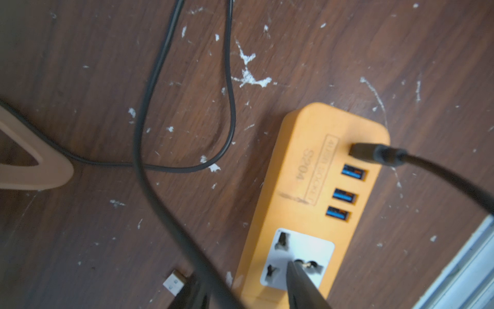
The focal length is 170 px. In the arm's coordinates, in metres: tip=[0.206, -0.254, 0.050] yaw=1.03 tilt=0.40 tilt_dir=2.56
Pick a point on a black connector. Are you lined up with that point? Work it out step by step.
Black connector: at (374, 154)
Where the gripper would land: (246, 258)
Gap right in the image ≈ 0.055 m
Gap up in the image ≈ 0.055 m
Image right, in the arm's axes = (cos(yaw), sin(yaw)) = (cos(1.03), sin(1.03)) = (0.515, 0.857)
Image up, in the arm's axes = (-sin(yaw), cos(yaw)) = (-0.857, 0.515)
Move = gap right · image right + gap up · image up = 0.055 · (0.515, 0.857) + 0.055 · (-0.857, 0.515) = (-0.019, 0.075) m
New position = tip + move = (0.206, -0.254) + (-0.019, 0.075) = (0.187, -0.179) m
Distance to move = √((-0.019)² + 0.075²) = 0.077 m
Lined up (within 0.02 m)? 0.077 ≥ 0.02, so no
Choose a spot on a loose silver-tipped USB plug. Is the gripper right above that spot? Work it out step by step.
Loose silver-tipped USB plug: at (175, 282)
Where the gripper would land: (246, 258)
Gap right in the image ≈ -0.051 m
Gap up in the image ≈ -0.033 m
Image right, in the arm's axes = (cos(yaw), sin(yaw)) = (cos(1.03), sin(1.03)) = (0.515, 0.857)
Image up, in the arm's axes = (-sin(yaw), cos(yaw)) = (-0.857, 0.515)
Move = gap right · image right + gap up · image up = -0.051 · (0.515, 0.857) + (-0.033) · (-0.857, 0.515) = (0.002, -0.061) m
New position = tip + move = (0.206, -0.254) + (0.002, -0.061) = (0.208, -0.315) m
Distance to move = √(0.002² + (-0.061)²) = 0.061 m
Lined up (within 0.02 m)? 0.061 ≥ 0.02, so no
